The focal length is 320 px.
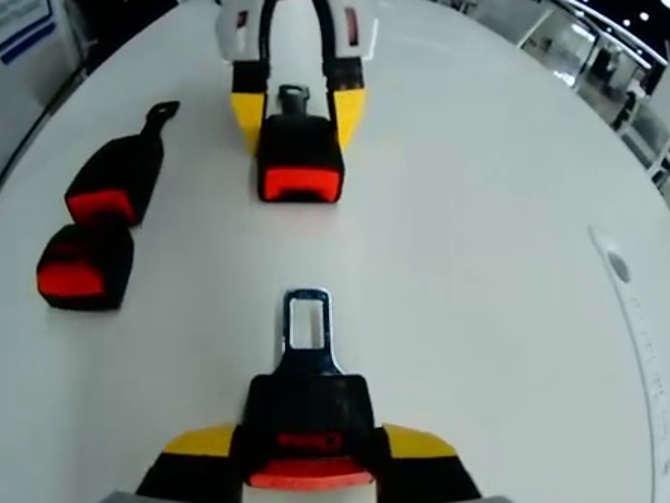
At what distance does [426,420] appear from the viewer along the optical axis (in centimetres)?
13.3

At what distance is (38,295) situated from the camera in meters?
0.130

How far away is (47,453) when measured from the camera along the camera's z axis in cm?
8.3

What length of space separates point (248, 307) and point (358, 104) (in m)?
0.144

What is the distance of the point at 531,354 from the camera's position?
16.3 centimetres

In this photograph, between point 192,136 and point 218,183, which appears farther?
point 192,136

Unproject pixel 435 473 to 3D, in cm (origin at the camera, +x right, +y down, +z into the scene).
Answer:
(3.0, 5.9, 6.9)

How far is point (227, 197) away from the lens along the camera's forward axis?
19.2 cm

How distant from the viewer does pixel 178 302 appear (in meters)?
0.146

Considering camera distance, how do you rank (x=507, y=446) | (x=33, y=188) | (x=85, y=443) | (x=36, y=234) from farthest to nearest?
(x=33, y=188), (x=36, y=234), (x=507, y=446), (x=85, y=443)

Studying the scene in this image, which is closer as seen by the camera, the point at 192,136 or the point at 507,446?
the point at 507,446

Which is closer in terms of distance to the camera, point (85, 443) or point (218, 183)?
point (85, 443)

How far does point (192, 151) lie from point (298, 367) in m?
0.177

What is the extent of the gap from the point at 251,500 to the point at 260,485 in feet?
0.076

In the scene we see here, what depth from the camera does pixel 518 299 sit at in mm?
184

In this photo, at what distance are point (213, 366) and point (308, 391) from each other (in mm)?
49

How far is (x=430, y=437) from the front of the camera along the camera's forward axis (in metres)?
0.088

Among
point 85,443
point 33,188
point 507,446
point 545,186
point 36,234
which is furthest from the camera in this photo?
point 545,186

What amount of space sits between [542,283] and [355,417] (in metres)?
0.175

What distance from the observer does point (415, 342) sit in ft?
0.511

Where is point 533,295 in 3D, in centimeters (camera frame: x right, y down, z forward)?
(13.8, 2.6, 18.9)

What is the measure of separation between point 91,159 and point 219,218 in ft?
0.339

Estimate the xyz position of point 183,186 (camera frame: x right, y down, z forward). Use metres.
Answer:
(-0.099, -0.046, 0.193)
